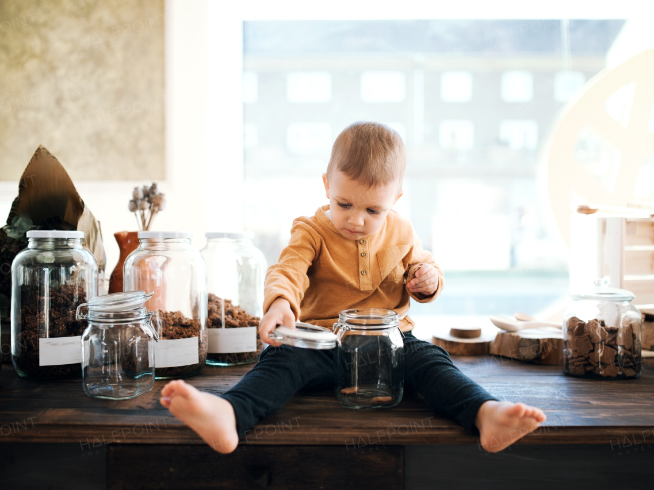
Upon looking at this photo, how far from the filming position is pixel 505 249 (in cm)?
227

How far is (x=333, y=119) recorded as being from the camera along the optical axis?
88.7 inches

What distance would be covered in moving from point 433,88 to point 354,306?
1.50m

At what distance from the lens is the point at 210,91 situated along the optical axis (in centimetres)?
203

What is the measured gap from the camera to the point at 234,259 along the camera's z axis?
3.85ft

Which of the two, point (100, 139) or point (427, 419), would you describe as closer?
point (427, 419)

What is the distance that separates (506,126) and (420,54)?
0.52 meters

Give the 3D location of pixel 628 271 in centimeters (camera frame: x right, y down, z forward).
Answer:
(77, 7, 124)

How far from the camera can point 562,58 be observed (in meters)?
2.22

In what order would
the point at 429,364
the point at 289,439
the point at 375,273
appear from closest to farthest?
the point at 289,439
the point at 429,364
the point at 375,273

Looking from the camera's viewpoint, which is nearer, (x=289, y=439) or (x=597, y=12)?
(x=289, y=439)

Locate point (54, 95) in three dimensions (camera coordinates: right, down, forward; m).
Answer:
(-1.12, -0.61, 2.05)

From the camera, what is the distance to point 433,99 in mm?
2233

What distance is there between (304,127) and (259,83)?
29cm

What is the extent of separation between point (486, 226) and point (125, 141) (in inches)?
63.5

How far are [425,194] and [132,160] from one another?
1.27 m

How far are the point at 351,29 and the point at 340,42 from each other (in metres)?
0.08

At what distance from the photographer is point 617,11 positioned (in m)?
2.18

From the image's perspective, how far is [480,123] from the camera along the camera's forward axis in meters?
2.23

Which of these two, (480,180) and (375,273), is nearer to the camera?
(375,273)

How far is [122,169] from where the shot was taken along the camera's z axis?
2033 millimetres

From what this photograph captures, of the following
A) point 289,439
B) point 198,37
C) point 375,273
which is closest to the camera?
point 289,439

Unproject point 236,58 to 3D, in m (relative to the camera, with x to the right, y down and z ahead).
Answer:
(-0.40, -0.84, 2.21)
